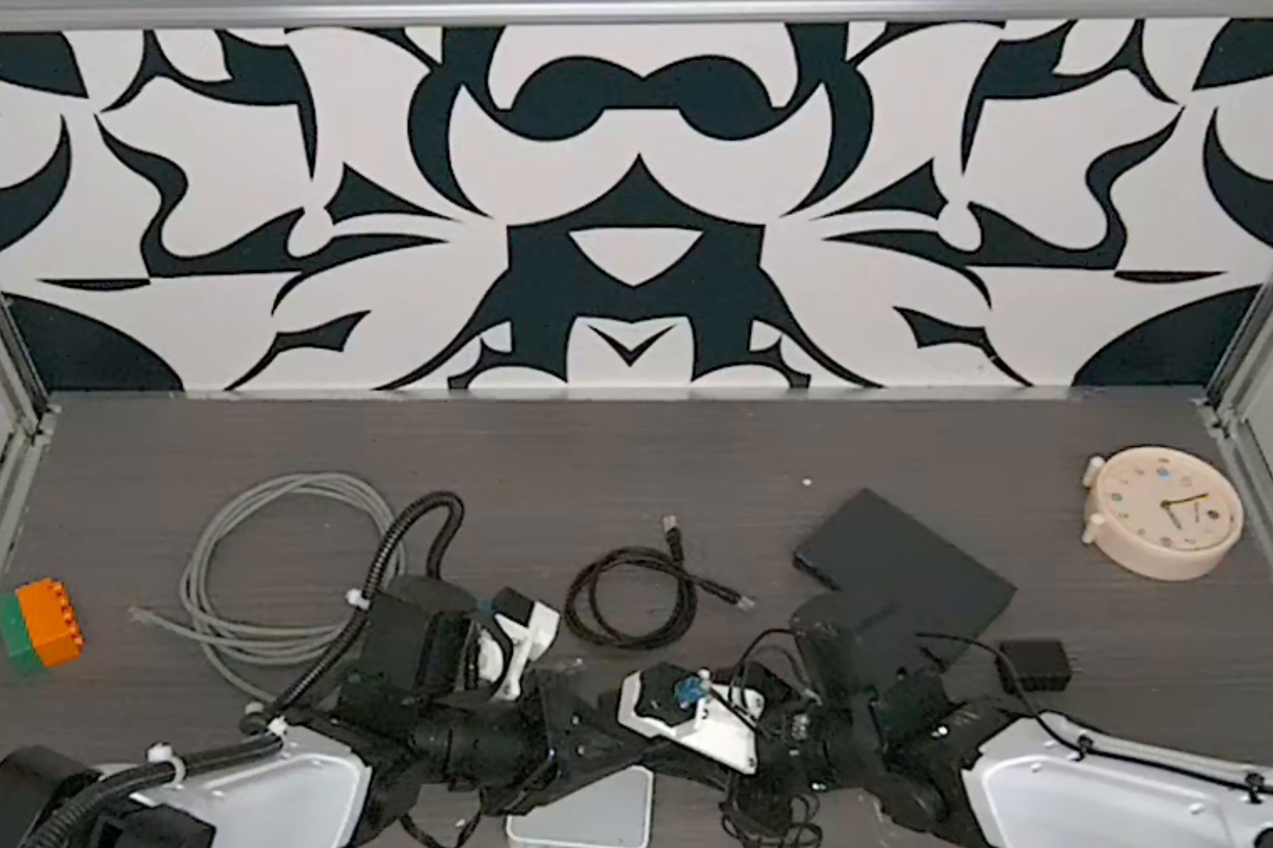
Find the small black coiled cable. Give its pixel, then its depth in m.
(641, 597), 1.096 m
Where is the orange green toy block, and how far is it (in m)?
(37, 622), 1.052 m
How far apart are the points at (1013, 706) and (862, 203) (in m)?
0.58
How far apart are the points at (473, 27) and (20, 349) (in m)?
0.56
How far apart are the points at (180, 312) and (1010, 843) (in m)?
0.91
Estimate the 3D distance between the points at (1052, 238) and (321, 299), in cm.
67.8
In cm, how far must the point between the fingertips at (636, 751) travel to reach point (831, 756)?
16.4
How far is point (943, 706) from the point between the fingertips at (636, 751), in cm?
23.1
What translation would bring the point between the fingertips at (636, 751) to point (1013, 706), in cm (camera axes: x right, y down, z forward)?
19.7, -5.9, -19.1
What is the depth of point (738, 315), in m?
1.24
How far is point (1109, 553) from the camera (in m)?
1.12
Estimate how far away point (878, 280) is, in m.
1.19
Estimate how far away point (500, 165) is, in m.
1.09
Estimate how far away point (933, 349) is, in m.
1.26
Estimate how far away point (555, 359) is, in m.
1.26
